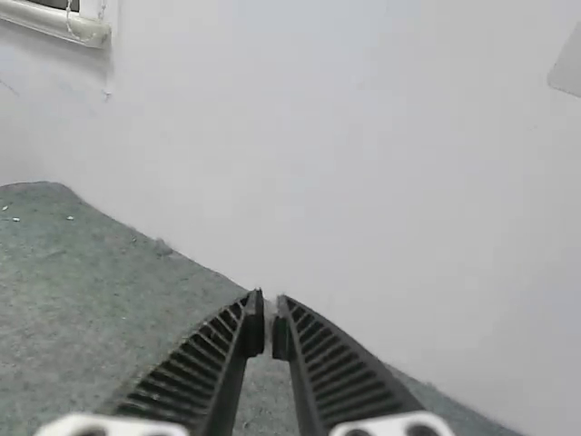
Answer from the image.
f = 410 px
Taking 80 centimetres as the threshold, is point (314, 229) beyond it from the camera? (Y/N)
N
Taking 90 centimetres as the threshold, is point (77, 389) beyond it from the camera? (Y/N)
N
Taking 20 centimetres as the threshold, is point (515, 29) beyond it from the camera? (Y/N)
Y
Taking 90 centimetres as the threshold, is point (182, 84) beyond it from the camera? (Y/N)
N
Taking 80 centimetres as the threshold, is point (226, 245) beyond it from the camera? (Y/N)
N
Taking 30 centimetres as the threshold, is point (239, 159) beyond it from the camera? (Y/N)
Y
